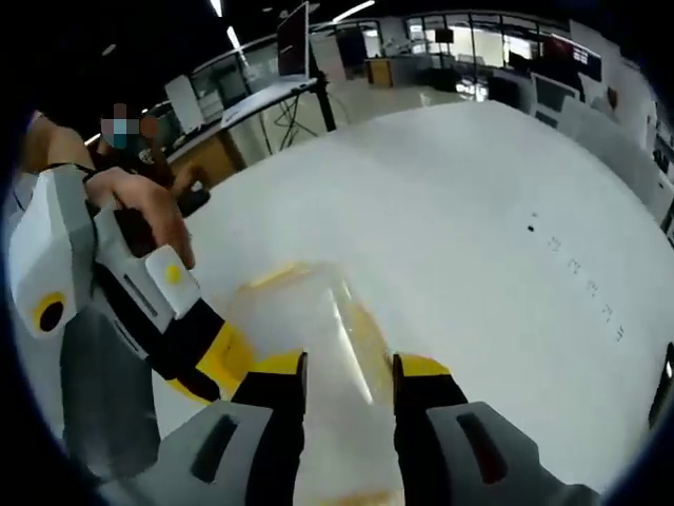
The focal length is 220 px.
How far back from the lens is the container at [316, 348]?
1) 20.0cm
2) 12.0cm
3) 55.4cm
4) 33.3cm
1) 20.0cm
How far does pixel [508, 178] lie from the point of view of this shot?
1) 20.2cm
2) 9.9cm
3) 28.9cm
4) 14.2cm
3) 28.9cm
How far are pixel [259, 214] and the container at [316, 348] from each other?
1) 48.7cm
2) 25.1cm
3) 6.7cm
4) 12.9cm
2) 25.1cm
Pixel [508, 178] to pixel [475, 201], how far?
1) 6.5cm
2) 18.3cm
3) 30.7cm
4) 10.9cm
4) 10.9cm
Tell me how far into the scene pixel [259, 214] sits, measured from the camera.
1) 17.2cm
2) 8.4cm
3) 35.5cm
3) 35.5cm
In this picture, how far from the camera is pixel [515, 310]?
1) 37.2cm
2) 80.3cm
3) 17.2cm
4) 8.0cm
3) 17.2cm
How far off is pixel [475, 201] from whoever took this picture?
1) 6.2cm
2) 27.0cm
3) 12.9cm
2) 27.0cm
